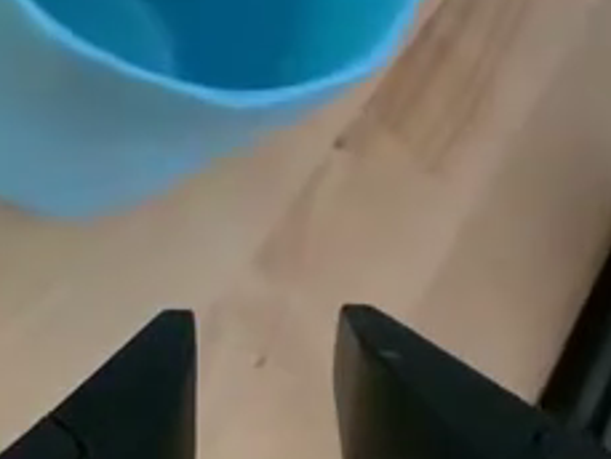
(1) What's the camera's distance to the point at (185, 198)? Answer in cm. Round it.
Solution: Roughly 22 centimetres
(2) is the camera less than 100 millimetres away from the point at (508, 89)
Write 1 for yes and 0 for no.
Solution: 0
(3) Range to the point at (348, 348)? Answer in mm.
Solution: Roughly 98 millimetres
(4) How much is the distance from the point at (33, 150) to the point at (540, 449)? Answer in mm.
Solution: Roughly 114 millimetres
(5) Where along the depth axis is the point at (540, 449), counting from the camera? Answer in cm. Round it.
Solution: Roughly 7 centimetres
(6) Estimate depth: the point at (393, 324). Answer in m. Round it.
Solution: Roughly 0.10 metres
